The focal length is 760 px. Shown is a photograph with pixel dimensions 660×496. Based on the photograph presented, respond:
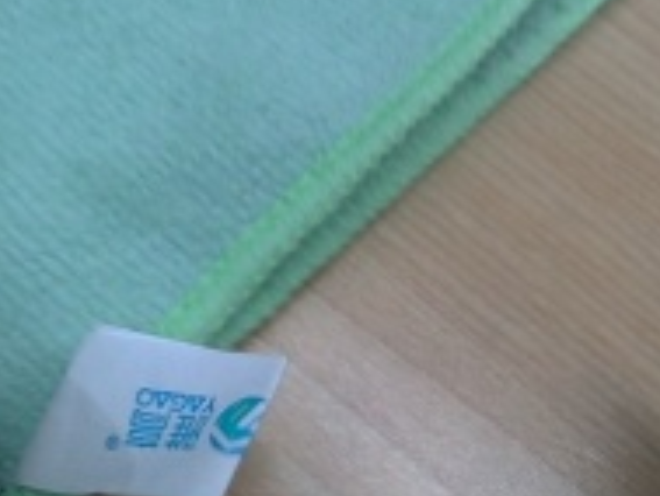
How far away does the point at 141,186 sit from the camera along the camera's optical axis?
0.395ft

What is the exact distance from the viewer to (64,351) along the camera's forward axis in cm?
10.7

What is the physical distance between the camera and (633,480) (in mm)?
104

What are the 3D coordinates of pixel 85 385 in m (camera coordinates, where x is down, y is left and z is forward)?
(0.018, 0.032, 0.098)

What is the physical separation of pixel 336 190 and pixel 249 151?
0.052 ft

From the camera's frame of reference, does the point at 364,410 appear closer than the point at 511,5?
Yes

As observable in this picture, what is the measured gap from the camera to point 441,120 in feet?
0.42

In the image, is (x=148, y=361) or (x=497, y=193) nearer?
(x=148, y=361)

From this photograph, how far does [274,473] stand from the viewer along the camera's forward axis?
10.1 centimetres

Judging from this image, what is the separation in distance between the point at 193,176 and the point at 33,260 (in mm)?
28

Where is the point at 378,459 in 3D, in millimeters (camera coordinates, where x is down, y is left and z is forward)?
(29, -7, 103)

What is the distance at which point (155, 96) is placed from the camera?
0.13 metres

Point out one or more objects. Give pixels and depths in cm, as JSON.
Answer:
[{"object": "small white care label", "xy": [151, 420], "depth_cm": 9.5}]

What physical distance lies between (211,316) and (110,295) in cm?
1.6

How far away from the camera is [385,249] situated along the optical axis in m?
0.12

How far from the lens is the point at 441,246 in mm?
119

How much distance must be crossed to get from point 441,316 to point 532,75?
50 millimetres

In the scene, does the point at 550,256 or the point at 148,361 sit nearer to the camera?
the point at 148,361
